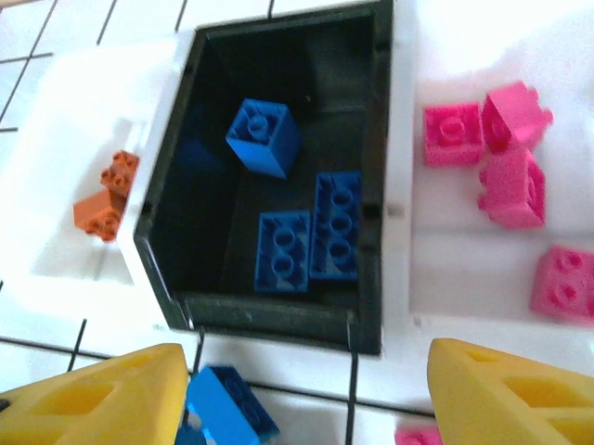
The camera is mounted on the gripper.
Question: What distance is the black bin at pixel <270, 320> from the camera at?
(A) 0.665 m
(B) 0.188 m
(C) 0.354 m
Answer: (B) 0.188 m

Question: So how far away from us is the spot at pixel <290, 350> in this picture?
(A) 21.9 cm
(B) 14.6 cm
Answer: (A) 21.9 cm

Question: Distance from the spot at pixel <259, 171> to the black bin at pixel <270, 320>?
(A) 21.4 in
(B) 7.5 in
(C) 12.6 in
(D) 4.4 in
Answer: (D) 4.4 in

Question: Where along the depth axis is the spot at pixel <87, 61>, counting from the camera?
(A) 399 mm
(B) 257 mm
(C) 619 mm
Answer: (B) 257 mm

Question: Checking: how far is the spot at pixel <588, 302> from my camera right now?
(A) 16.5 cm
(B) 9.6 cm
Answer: (A) 16.5 cm

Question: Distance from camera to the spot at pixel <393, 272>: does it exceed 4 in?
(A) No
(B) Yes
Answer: (B) Yes

